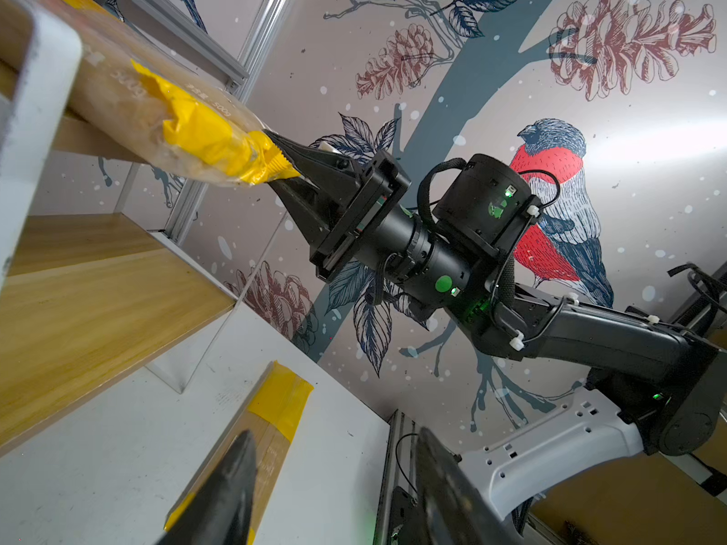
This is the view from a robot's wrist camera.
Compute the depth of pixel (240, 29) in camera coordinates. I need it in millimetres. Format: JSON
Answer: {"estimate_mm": 638}
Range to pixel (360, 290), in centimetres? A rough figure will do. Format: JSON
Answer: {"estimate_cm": 73}
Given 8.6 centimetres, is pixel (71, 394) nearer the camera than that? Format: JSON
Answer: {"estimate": false}
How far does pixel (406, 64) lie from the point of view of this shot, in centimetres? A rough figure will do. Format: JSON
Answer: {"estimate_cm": 63}
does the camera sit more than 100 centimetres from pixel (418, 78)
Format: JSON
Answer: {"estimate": false}
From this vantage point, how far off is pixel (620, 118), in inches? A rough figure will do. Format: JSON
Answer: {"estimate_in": 23}
